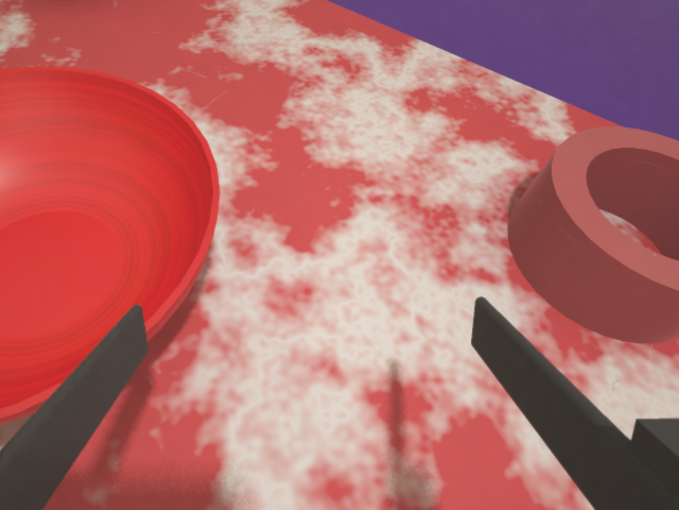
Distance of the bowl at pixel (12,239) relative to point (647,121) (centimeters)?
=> 218.3 cm.
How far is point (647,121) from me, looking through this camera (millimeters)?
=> 1826 mm.
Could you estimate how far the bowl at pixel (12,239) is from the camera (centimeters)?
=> 21.1 cm.
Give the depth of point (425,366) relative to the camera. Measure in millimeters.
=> 213 mm.
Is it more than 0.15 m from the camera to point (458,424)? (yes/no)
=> Yes.
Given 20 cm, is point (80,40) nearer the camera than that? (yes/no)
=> No.
